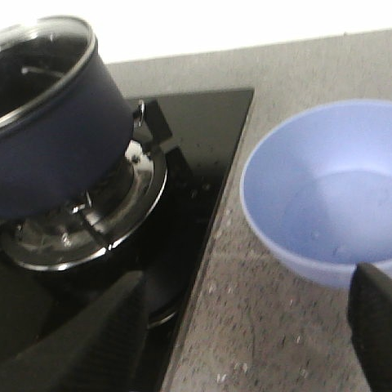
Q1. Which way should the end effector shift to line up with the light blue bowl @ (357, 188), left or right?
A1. Right

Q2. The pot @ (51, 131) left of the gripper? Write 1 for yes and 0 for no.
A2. 1

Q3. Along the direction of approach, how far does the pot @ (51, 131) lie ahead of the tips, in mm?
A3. 181 millimetres

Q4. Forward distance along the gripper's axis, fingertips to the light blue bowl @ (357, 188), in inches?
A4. 8.2 inches

